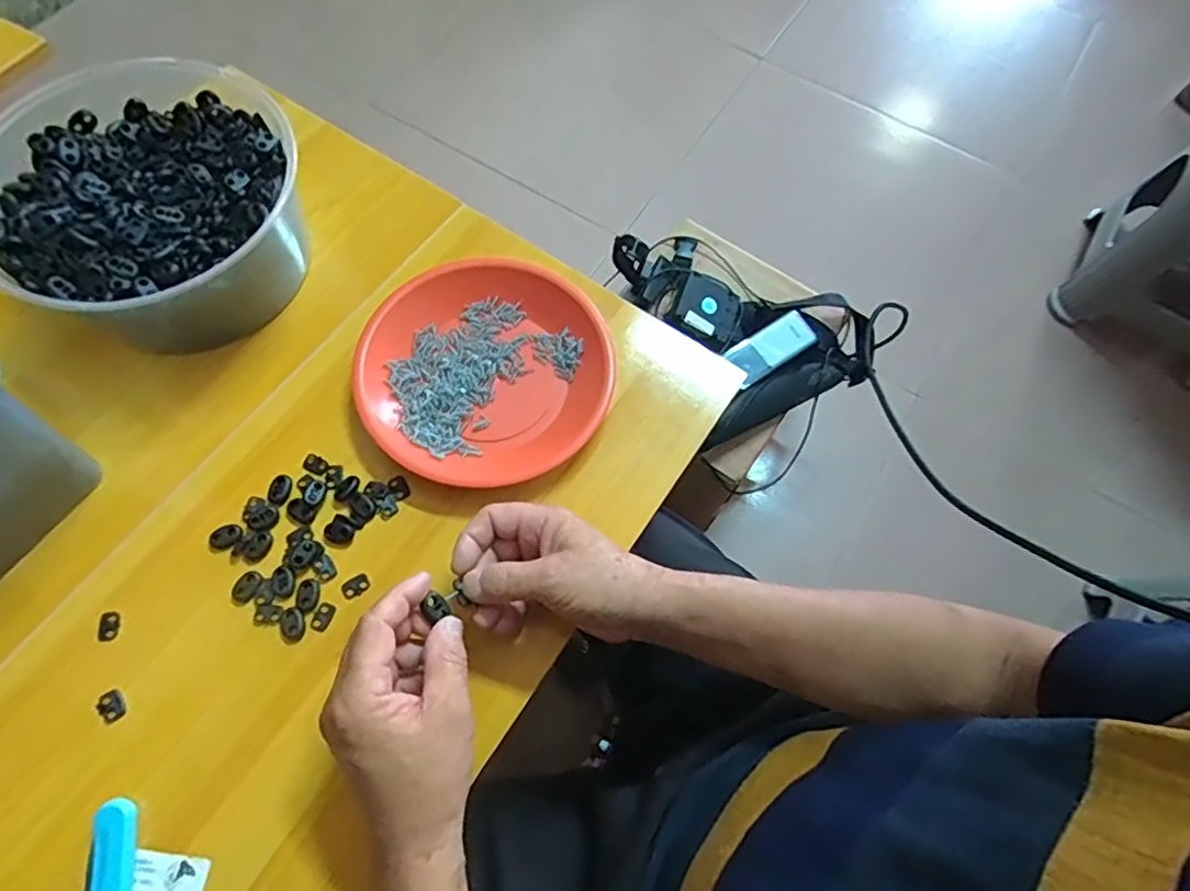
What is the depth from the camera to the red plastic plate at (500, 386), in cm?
50.5
